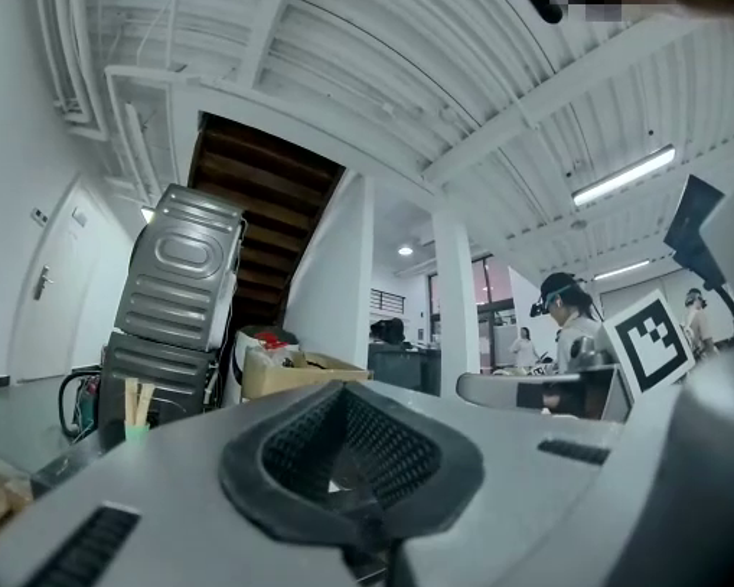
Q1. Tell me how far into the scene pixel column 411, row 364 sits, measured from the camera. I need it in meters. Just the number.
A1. 1.69

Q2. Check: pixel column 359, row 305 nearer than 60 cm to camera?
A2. no

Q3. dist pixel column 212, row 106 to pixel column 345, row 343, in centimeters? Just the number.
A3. 187

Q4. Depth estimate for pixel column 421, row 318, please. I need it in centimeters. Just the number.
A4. 503

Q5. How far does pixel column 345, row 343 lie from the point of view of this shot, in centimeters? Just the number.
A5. 141

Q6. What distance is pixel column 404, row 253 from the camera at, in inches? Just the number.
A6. 167

